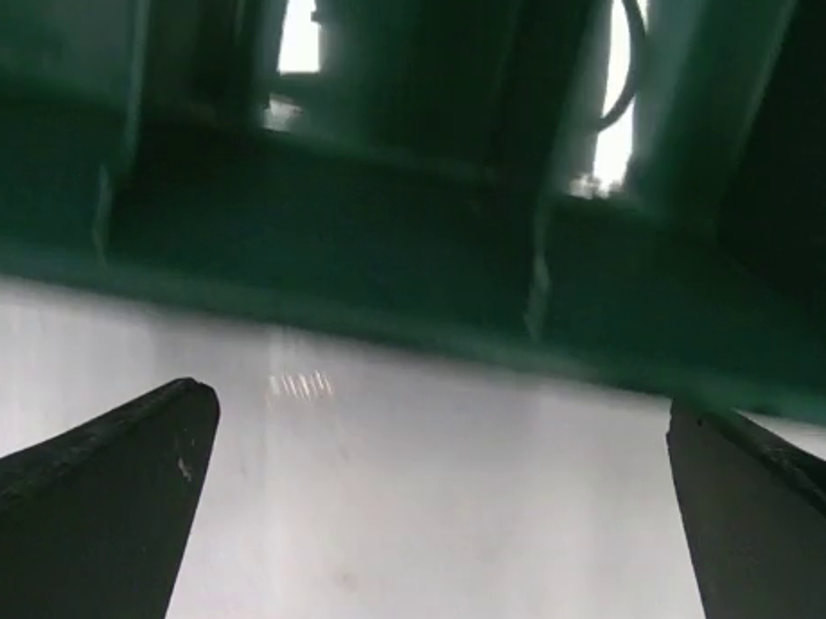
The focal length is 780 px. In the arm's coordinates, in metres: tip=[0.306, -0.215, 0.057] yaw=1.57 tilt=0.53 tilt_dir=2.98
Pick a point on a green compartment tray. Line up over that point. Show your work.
Green compartment tray: at (729, 142)
Going straight down, the gripper lands at: (427, 315)
Gap right in the image ≈ 0.073 m
Gap up in the image ≈ 0.042 m
Image right, in the arm's axes = (cos(yaw), sin(yaw)) = (cos(1.57), sin(1.57)) = (0.001, 1.000)
Image up, in the arm's axes = (-sin(yaw), cos(yaw)) = (-1.000, 0.001)
Move = gap right × image right + gap up × image up = 0.073 × (0.001, 1.000) + 0.042 × (-1.000, 0.001) = (-0.042, 0.073) m
New position = tip + move = (0.306, -0.215) + (-0.042, 0.073) = (0.264, -0.142) m
Distance to move = √((-0.042)² + 0.073²) = 0.084 m
Already lined up (within 0.02 m)? 0.084 ≥ 0.02, so no
